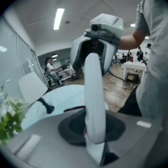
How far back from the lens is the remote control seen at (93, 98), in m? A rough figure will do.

Depth: 0.06 meters.

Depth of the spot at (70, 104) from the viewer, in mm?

439 millimeters.

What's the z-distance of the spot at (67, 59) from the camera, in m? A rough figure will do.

4.17 meters from the camera.

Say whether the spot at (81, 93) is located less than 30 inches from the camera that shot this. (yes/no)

Yes

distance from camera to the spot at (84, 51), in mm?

Roughly 119 millimeters.

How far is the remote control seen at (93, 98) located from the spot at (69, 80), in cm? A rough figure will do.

~349 centimeters

